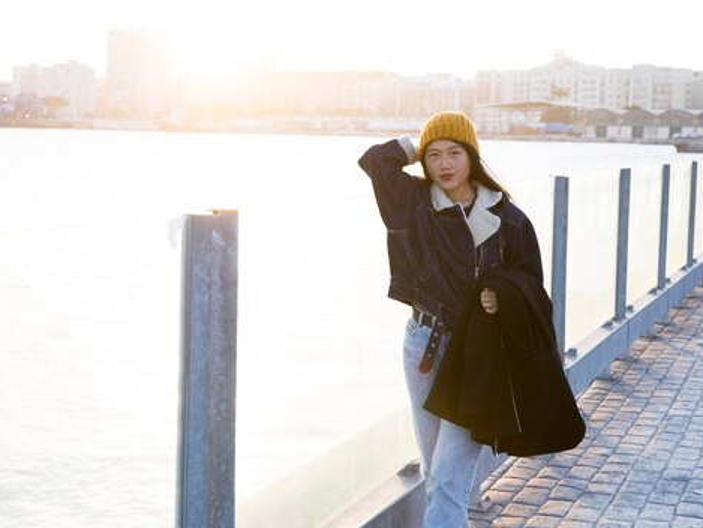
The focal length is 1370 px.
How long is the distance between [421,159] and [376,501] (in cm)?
116

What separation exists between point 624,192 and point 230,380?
540 cm

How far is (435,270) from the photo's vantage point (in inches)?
146

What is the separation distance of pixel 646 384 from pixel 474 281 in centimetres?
469

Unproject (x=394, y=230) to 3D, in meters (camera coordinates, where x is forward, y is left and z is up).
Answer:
(3.78, -0.12, 0.09)

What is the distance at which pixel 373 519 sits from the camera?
13.6 feet

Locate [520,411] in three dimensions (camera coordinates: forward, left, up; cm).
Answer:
(364, -45, -39)

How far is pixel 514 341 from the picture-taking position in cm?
361

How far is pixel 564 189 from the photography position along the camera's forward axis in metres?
6.41

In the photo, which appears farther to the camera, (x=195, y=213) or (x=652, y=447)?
(x=652, y=447)

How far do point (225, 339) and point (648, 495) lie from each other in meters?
2.99

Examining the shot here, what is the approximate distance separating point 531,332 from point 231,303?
892mm

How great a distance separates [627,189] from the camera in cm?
821

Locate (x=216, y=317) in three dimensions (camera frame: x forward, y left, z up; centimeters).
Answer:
(310, 31, -12)

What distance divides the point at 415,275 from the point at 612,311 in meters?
4.62

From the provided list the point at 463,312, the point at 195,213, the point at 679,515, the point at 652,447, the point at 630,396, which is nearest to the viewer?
the point at 195,213

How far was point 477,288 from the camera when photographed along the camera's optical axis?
363 cm

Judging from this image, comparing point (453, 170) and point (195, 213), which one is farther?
point (453, 170)

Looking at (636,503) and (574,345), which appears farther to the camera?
(574,345)

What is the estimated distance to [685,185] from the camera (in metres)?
11.3

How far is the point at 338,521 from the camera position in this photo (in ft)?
13.4

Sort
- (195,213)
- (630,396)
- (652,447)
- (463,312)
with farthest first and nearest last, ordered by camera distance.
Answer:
(630,396), (652,447), (463,312), (195,213)

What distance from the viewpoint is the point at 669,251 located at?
10.6 metres
